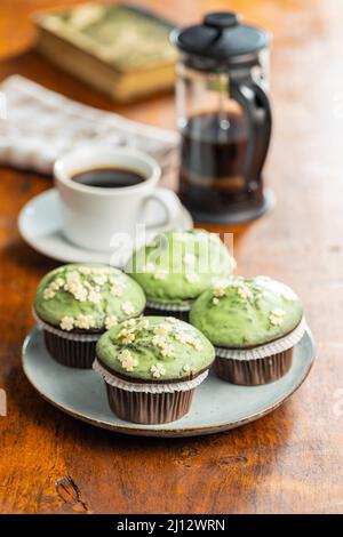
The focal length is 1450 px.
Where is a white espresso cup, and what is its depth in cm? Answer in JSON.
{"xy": [109, 201], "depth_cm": 118.3}
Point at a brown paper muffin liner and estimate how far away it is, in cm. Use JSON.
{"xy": [149, 398], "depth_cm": 94.7}
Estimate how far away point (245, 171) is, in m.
1.240
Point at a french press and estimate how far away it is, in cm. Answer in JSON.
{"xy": [222, 118], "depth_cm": 128.0}
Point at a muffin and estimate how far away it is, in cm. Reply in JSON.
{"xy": [152, 368], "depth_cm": 94.1}
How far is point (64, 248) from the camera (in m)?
1.203
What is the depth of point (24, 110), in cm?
145.1
